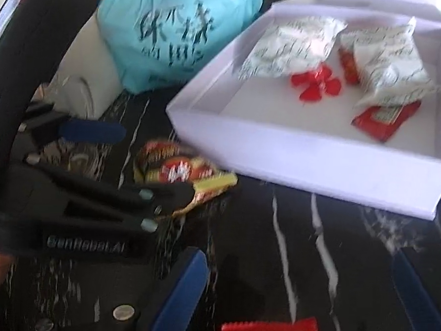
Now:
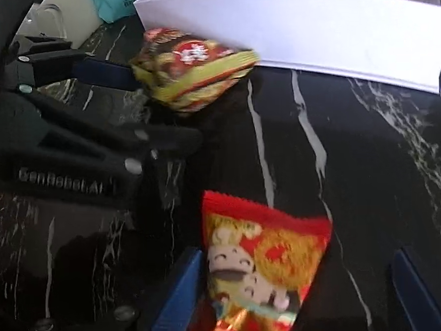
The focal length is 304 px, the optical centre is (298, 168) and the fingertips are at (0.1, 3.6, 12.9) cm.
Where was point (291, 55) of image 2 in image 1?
[310, 180]
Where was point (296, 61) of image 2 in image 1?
[314, 185]
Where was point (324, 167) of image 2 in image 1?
[336, 288]
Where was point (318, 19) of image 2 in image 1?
[338, 161]
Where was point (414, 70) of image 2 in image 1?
[415, 203]
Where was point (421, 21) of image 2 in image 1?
[423, 172]
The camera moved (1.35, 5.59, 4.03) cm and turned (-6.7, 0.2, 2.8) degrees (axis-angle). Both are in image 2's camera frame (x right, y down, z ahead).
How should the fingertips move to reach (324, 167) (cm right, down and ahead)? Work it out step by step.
Match in image 1: (336, 288)
Lens distortion: too large to triangulate
Depth ≈ 15.6 cm
Right of the camera = (x - centre x) · depth / focal length = (324 - 298) · 15.6 / 304 = 1.3 cm
Down from the camera = (y - centre y) · depth / focal length = (167 - 168) · 15.6 / 304 = -0.1 cm
Offset = (right, down, depth) - fingertips = (1.3, -0.1, 15.6) - (0.1, 3.6, 12.9) = (1.2, -3.7, 2.7) cm
Would the fingertips close on that exact spot? no
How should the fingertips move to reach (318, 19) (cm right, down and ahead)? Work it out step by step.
Match in image 1: (338, 161)
Lens distortion: too large to triangulate
Depth ≈ 16.0 cm
Right of the camera ≈ 1.2 cm
Down from the camera ≈ -8.5 cm
Offset = (right, down, depth) - fingertips = (1.2, -8.5, 16.0) - (0.1, 3.6, 12.9) = (1.1, -12.1, 3.1) cm
Would the fingertips close on that exact spot? no
